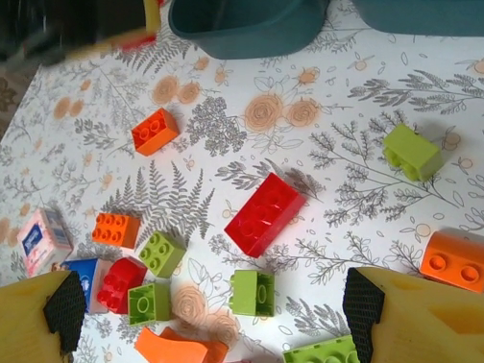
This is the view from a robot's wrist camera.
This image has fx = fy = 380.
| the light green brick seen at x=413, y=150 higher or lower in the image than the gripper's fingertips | higher |
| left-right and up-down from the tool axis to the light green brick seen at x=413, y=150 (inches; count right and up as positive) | 5.3, -1.5 |
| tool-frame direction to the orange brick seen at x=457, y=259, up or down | down |
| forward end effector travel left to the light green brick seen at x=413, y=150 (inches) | 6.0 |
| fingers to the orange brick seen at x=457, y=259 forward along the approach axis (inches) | 3.8 |
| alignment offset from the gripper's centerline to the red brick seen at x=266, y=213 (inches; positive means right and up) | 1.8, -4.2 |
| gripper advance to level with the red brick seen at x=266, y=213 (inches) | 7.1 |
